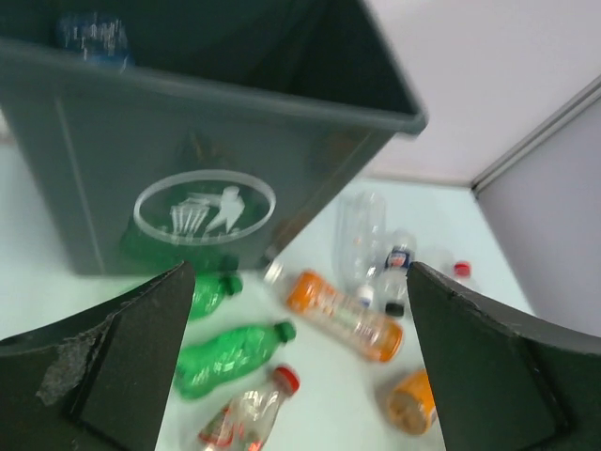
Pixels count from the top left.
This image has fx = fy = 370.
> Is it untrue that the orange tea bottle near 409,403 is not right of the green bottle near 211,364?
Yes.
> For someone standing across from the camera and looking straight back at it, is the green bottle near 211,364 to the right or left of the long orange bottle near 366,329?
Right.
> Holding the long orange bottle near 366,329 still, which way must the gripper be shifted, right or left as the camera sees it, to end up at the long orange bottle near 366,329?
Right.
